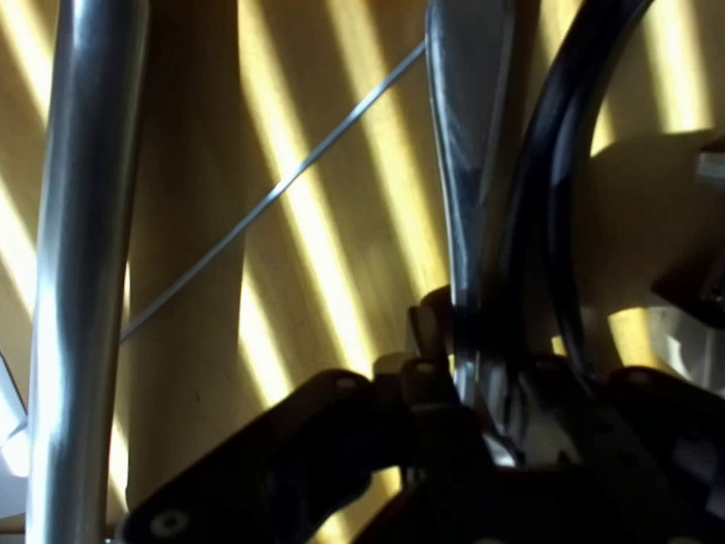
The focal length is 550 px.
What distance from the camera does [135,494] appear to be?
0.598 feet

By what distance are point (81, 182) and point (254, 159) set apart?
0.151 feet

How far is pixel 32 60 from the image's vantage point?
15.1cm

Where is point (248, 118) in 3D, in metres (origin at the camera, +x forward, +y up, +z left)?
(0.157, 0.044, 0.032)

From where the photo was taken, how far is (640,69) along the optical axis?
0.523 feet

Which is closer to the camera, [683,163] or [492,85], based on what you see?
[492,85]

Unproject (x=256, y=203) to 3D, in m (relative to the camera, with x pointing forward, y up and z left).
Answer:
(0.162, 0.020, 0.031)

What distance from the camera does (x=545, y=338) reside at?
17.4 centimetres

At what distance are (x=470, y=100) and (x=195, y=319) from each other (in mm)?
102

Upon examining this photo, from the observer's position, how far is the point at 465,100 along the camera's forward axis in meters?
0.144

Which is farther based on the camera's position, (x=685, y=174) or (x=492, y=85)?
(x=685, y=174)

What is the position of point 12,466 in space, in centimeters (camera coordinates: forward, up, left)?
(17.8, -6.3, 11.3)

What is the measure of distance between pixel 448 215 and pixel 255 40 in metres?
0.072

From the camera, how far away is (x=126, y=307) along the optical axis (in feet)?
0.550

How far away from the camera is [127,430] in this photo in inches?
6.97

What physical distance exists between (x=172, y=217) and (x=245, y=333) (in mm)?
41

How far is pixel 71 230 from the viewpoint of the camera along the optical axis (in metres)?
0.137

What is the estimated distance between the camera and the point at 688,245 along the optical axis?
0.171m

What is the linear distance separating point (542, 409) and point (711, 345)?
65 mm

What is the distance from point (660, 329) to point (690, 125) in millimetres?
60
